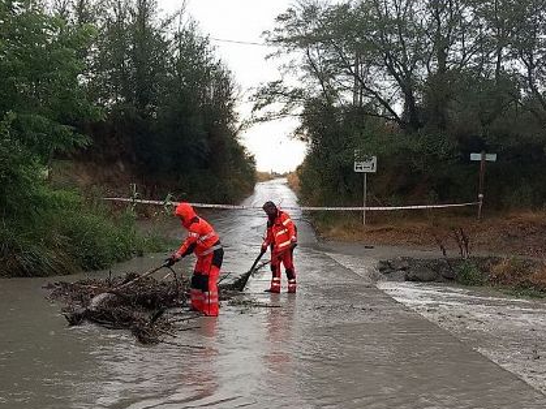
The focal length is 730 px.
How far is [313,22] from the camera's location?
26.9 meters

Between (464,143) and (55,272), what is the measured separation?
17.3 meters

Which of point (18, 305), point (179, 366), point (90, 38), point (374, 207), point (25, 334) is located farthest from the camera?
point (374, 207)

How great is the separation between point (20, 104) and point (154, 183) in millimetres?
19259

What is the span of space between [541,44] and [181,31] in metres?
17.3

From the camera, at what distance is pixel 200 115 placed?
115 feet

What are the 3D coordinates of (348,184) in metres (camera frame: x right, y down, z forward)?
(2.98, -0.79, 28.69)

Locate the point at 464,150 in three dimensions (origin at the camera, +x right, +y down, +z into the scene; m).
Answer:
(7.26, -2.05, 27.14)

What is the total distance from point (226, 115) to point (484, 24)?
1786 cm

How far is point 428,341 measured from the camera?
8.98 m

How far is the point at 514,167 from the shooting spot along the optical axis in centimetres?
2699

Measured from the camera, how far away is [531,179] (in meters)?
26.8

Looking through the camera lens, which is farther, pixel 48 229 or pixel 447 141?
pixel 447 141

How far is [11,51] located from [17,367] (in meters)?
9.31

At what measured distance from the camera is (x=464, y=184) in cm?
2726

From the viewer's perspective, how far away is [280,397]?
21.6ft

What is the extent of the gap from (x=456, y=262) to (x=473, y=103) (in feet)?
29.4

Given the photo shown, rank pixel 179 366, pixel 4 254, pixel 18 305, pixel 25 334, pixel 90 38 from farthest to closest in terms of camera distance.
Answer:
pixel 90 38 → pixel 4 254 → pixel 18 305 → pixel 25 334 → pixel 179 366

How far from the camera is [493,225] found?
24611 mm

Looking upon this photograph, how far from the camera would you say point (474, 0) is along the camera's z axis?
25411mm

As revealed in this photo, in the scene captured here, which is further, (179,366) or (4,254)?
(4,254)

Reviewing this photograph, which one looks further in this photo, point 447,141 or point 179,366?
point 447,141

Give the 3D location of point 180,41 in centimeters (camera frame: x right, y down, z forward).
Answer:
(-426, -765, 3495)
